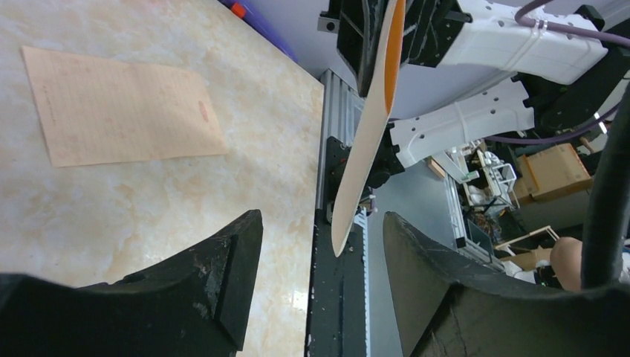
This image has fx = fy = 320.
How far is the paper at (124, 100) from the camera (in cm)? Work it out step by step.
Actual size ≈ 20.6 cm
Edges: (36, 107), (207, 94)
Size in pixels = √((207 − 36)² + (107 − 94)²) = 171 px
Distance = focal length × actual size ÷ size in pixels = 320 × 20.6 ÷ 171 = 38.5 cm
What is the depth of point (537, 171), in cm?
376.1
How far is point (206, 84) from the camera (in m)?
0.50
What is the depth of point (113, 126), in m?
0.37
